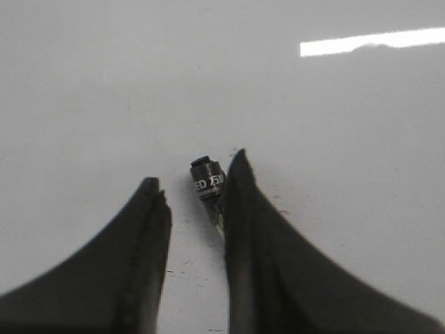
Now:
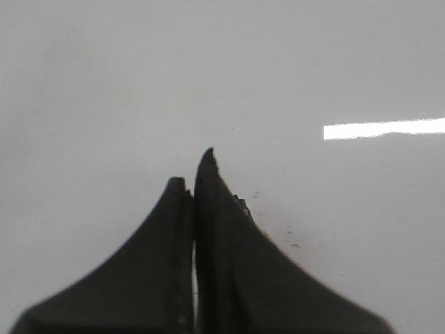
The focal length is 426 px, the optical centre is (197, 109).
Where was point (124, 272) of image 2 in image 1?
on the gripper
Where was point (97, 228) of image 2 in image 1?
[32, 199]
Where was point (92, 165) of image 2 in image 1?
[18, 120]
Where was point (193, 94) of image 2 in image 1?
[146, 22]
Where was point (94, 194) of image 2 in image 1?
[24, 157]
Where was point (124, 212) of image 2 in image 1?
[64, 179]
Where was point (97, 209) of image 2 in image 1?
[30, 177]
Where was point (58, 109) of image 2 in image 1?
out of view
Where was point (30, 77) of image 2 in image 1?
out of view
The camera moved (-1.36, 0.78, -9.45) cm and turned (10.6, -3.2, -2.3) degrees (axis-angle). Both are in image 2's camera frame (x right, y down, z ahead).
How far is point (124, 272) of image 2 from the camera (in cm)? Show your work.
In image 1: it moves with the camera, so can't triangulate
Estimated depth ≈ 7.0 cm
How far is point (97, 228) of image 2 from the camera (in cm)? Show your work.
In image 1: (32, 199)
Lens distortion: small
Without the rotation = (32, 199) rotated by (-10.6, 3.2, 2.3) degrees = (45, 276)
Disparity in x = 45 - 97 = -52 px
Pixels from centre = 45 - 197 = -152 px
Depth = (focal length × move right - pixels from centre × move ahead) / disparity = (426 × (-1.36) - (-152) × (-9.45)) / (-52) = (-579.36 - 1436.4) / (-52) = -2015.76 / (-52) = 38.8 cm
